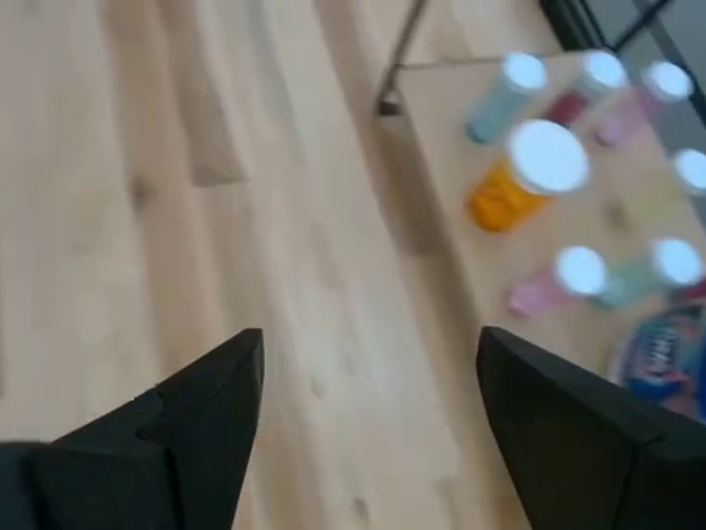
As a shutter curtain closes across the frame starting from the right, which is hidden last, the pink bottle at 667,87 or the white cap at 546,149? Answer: the white cap
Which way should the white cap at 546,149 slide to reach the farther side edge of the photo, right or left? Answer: left
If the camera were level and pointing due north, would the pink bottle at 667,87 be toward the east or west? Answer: east
